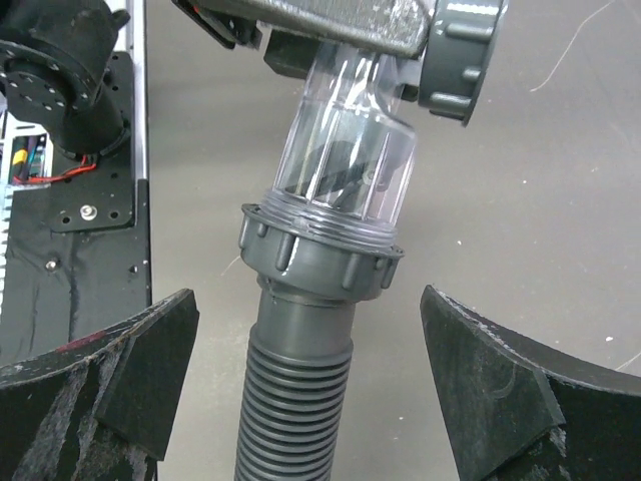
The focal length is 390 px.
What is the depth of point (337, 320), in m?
0.152
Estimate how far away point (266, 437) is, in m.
0.152
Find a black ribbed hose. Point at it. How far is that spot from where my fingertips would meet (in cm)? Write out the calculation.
Where the fingertips would meet: pixel (310, 297), depth ≈ 14.9 cm
Black ribbed hose: pixel (298, 356), depth ≈ 14.9 cm
Forward = object depth - fingertip depth = 14.9 - 14.9 = 0.0 cm
Right of the fingertips ≈ -0.4 cm
Down from the fingertips ≈ 2.2 cm
Distance = sqrt(forward^2 + right^2 + down^2) = sqrt(0.0^2 + (-0.4)^2 + 2.2^2) = 2.2 cm
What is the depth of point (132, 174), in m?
0.361
